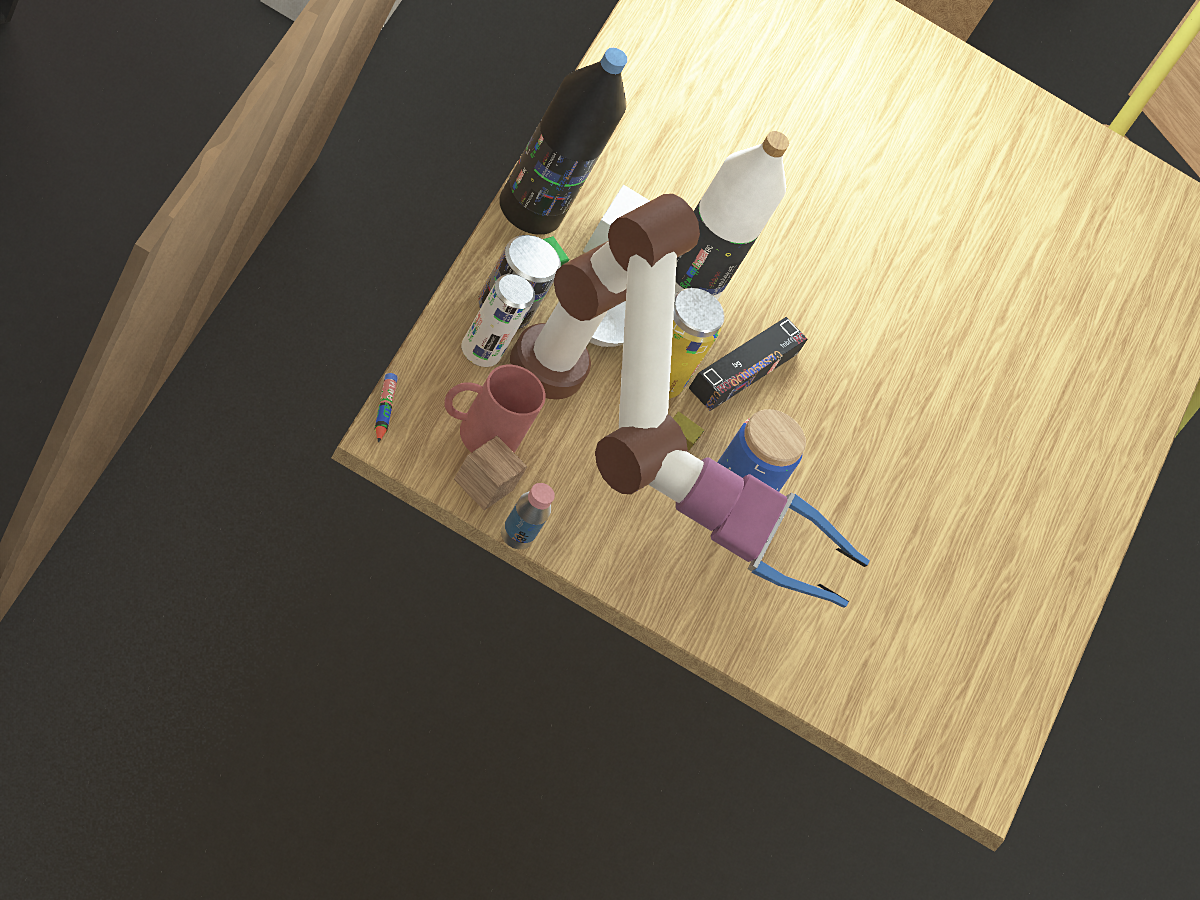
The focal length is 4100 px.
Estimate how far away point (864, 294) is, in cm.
548.1
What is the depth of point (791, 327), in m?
5.347
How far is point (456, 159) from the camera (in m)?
6.622
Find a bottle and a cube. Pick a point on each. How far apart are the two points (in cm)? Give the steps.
Bottle: pixel (528, 517), depth ≈ 496.7 cm
Cube: pixel (490, 472), depth ≈ 499.9 cm
Difference across the image ≈ 7.2 cm
Depth difference = 499.9 - 496.7 = 3.2 cm
Straight-line distance = √(difference across the image² + depth difference²) = √(7.2² + 3.2²) = 7.9 cm
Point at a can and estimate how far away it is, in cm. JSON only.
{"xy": [498, 320], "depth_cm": 508.7}
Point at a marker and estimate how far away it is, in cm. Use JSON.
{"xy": [385, 405], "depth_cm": 505.1}
